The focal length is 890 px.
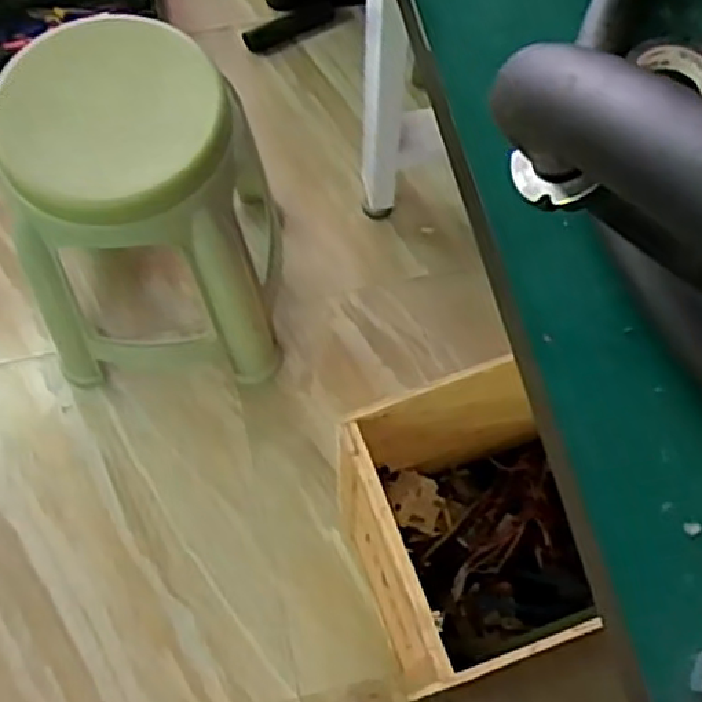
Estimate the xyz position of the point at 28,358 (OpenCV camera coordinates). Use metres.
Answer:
(-0.522, 0.012, 1.440)

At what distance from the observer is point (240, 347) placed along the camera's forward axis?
129.3 cm

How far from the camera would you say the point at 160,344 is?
4.537ft

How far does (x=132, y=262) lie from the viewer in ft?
4.91

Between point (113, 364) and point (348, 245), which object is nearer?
point (113, 364)

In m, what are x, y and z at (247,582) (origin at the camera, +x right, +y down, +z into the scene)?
(-0.153, 0.342, 1.304)

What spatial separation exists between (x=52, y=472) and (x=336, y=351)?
0.48 metres

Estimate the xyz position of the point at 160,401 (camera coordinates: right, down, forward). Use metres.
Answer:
(-0.299, 0.079, 1.394)

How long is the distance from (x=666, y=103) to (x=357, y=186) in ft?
4.47

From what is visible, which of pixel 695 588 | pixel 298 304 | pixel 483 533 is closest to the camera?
pixel 695 588

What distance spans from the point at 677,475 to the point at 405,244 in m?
1.05

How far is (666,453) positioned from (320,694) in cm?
86.1

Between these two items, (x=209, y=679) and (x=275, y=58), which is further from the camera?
(x=275, y=58)

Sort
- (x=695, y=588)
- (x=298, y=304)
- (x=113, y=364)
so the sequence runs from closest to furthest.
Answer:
1. (x=695, y=588)
2. (x=113, y=364)
3. (x=298, y=304)

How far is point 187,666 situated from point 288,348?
502mm

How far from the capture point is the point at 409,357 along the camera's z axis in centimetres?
144.5

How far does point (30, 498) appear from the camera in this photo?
1347mm

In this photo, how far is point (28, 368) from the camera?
1.43m

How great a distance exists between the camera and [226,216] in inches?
44.04

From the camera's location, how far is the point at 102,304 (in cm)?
148.2

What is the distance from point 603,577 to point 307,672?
0.86 meters

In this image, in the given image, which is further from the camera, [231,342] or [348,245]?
[348,245]

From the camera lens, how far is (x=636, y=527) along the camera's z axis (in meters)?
0.50
